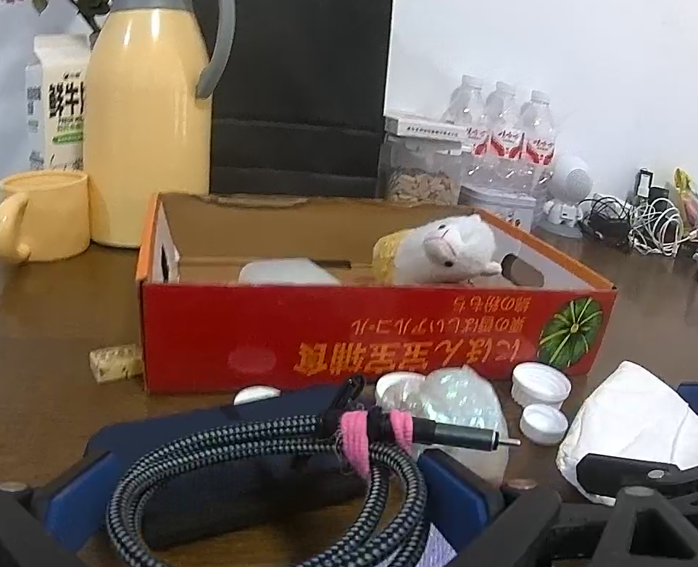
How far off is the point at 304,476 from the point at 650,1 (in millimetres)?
1056

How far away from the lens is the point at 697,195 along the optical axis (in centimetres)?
93.6

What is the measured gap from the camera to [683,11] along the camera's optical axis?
83.2 centimetres

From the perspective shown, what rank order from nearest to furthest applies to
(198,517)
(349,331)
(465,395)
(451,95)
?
(198,517) < (465,395) < (349,331) < (451,95)

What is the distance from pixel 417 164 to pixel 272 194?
195 millimetres

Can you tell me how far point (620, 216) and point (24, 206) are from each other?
88.3cm

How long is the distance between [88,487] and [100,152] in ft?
1.521

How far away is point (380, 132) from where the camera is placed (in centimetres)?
69.0

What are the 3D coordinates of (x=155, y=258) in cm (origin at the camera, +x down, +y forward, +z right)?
(-1.8, 33.8, -12.5)

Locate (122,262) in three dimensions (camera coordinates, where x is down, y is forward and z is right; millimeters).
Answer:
(-23, 491, -217)

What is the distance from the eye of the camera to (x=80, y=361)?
1.037 feet

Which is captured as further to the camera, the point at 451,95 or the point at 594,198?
the point at 594,198

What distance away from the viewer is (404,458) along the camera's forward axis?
0.142 metres

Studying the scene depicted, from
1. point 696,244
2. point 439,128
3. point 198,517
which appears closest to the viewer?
point 198,517

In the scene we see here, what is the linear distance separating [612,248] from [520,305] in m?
0.599

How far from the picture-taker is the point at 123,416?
27.2 centimetres

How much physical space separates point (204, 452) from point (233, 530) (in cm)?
7.3

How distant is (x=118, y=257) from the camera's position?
1.642ft

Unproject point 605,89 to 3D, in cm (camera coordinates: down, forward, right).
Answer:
(-35.3, 86.1, 47.4)

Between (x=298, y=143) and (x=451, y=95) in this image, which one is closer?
(x=298, y=143)

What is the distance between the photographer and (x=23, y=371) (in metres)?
0.294

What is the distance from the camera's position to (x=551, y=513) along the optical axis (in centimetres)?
8.6

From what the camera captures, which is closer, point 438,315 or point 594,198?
point 438,315
